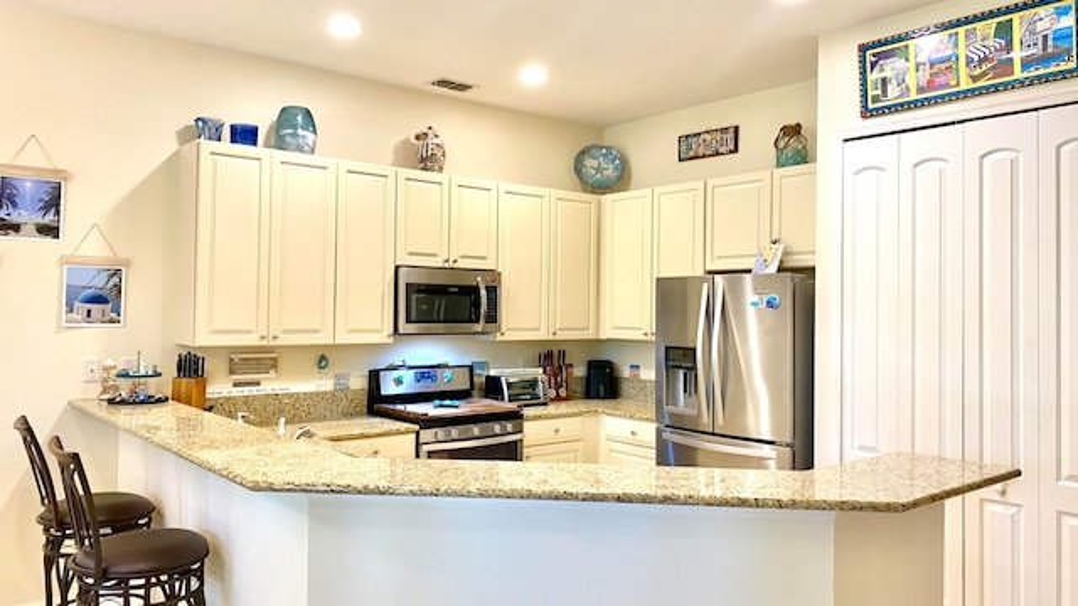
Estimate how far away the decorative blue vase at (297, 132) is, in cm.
398.6
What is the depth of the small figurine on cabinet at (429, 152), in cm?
453.9
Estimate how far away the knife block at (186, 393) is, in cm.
366.8
